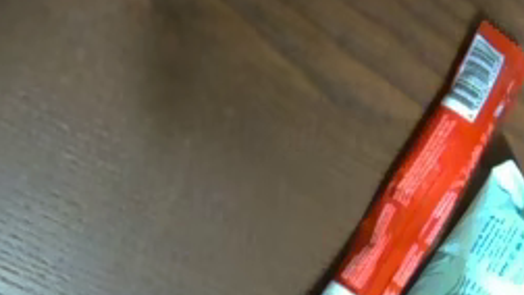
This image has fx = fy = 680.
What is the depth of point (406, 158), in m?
0.27
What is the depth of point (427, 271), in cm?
26.8
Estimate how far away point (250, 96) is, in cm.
26.4
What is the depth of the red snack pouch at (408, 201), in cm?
26.8
